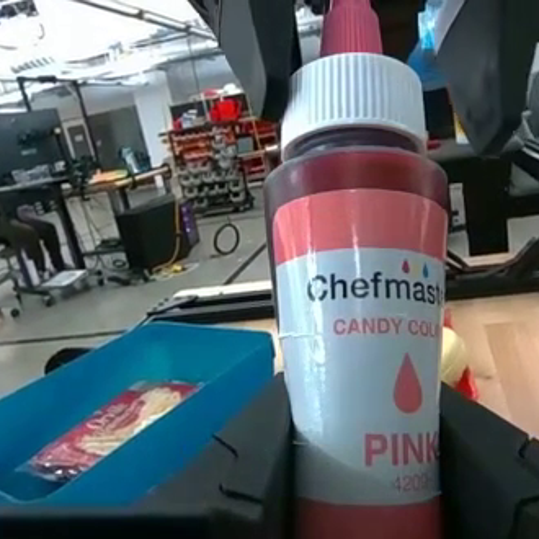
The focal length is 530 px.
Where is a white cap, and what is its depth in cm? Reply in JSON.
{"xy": [353, 89], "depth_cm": 7.6}
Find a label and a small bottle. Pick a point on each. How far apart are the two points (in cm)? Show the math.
Label: at (356, 237), depth ≈ 7.0 cm
Small bottle: at (356, 190), depth ≈ 7.1 cm
Offset across the image ≈ 0.6 cm
Depth offset = 7.1 - 7.0 = 0.1 cm
Straight-line distance = √(offset across the image² + depth offset²) = √(0.6² + 0.1²) = 0.6 cm
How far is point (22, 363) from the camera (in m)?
3.075
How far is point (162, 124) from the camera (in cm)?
537.9
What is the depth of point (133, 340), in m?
0.578
